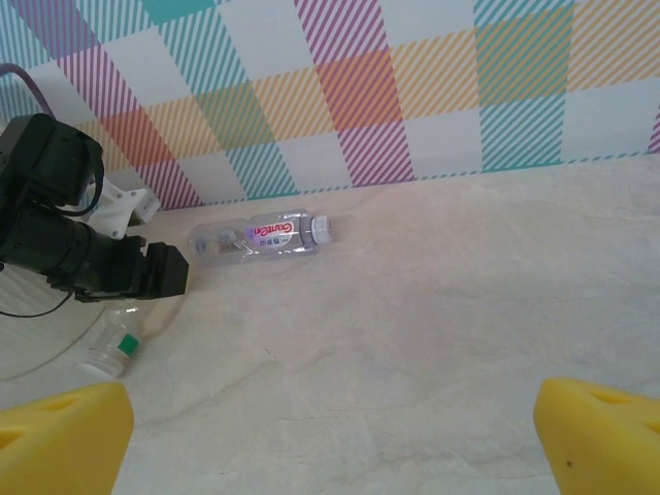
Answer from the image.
**the depth at point (x=482, y=198) in centimeters?**
46.8

**Determine whether point (x=150, y=156) or point (x=608, y=348) is closer to the camera.**
point (x=608, y=348)

**How far away from the viewer does point (x=532, y=40) sit in centimeters?**
40.2

**What's the z-distance of point (x=496, y=122) from the camera in centimeters?**
47.0

**Depth estimate for point (x=592, y=366), please. Give it in centimeters.**
30.7

